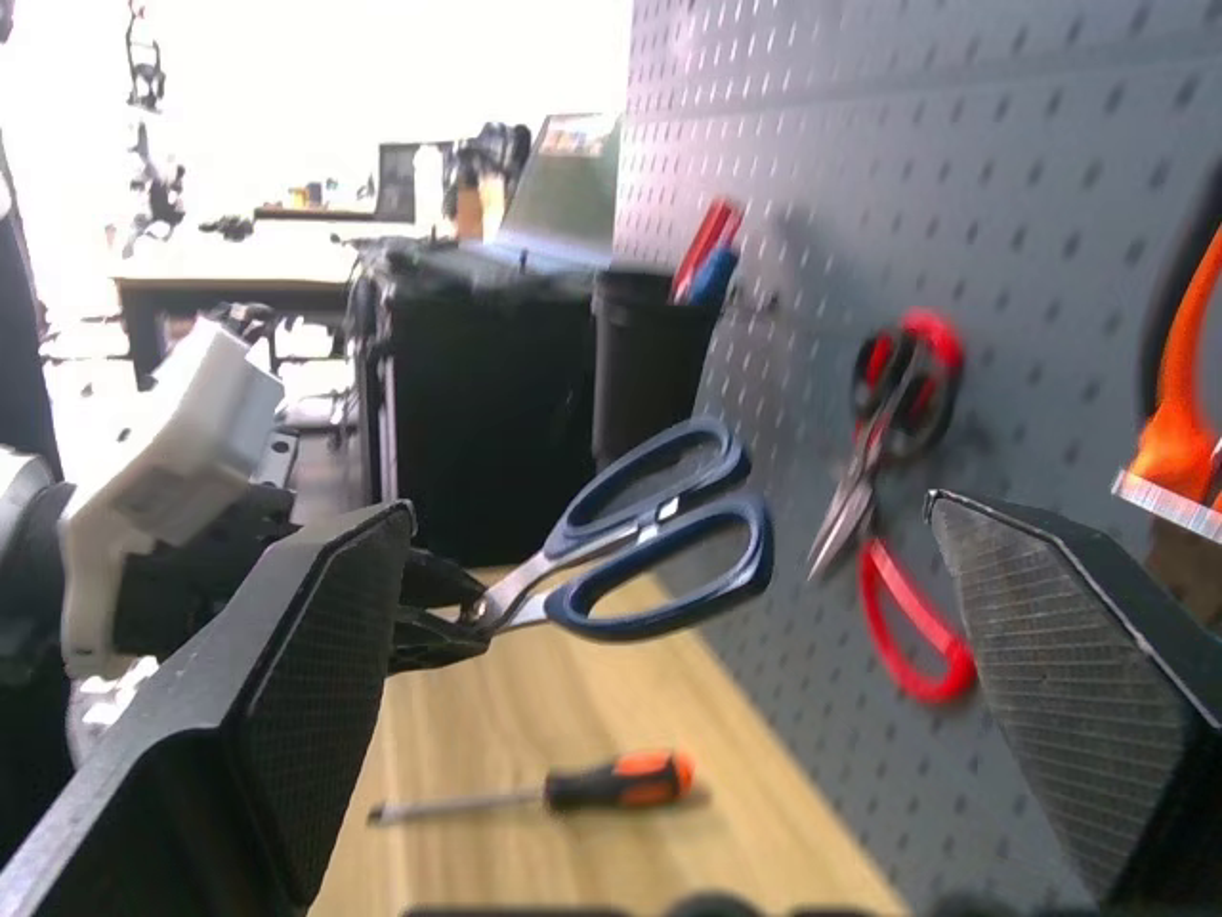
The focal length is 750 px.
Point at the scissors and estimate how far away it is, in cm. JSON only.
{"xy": [909, 363], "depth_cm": 32.6}
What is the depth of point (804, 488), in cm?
43.4
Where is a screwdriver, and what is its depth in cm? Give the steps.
Location: (642, 778)
Edge pixels: (367, 819), (692, 773)
Apparent span = sqrt((692 - 367)**2 + (819 - 773)**2) = 328 px
Actual span ~ 18.3 cm
Depth = focal length * actual span / apparent span = 750 * 18.3 / 328 = 41.8 cm
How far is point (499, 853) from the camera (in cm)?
39.3
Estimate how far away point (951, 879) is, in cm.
34.0
